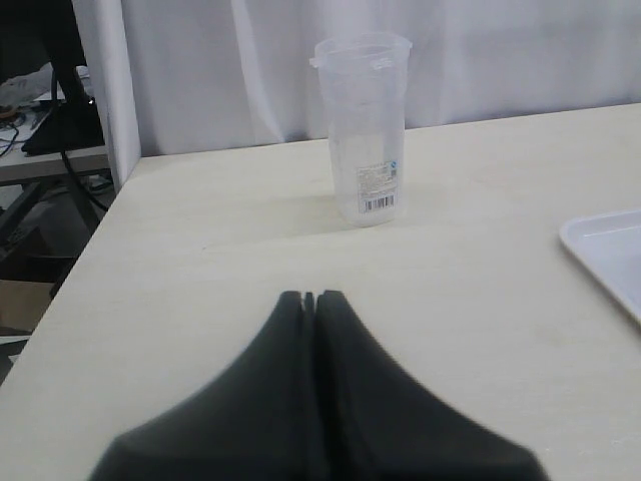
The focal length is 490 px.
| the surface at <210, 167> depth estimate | 64.6 cm |
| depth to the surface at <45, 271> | 117.0 cm |
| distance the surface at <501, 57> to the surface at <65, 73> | 64.7 cm |
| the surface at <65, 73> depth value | 77.9 cm |
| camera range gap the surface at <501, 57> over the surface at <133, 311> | 22.3 cm |
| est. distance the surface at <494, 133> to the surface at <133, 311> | 48.4 cm |
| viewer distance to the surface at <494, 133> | 64.4 cm |
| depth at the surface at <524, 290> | 39.2 cm |
